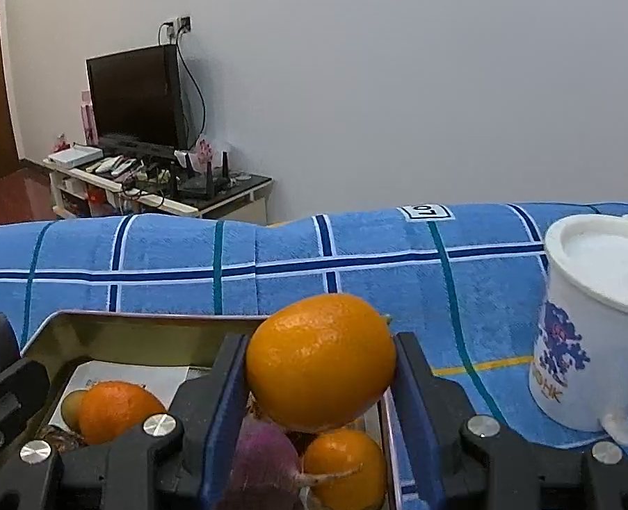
From the viewpoint of this photo, the spot at pixel (x=259, y=151) is 1611 mm away.
Relative to the camera, the spot at pixel (x=453, y=55) sits at a depth of 1044 mm.
Seen from the camera, the spot at pixel (x=84, y=267) lies at a depth of 291 mm.
The real-world distance between the spot at pixel (x=453, y=55) and the spot at pixel (x=141, y=15) is approximately 1532 mm.
The camera is separated from the spot at pixel (x=544, y=162) by 1014 mm.
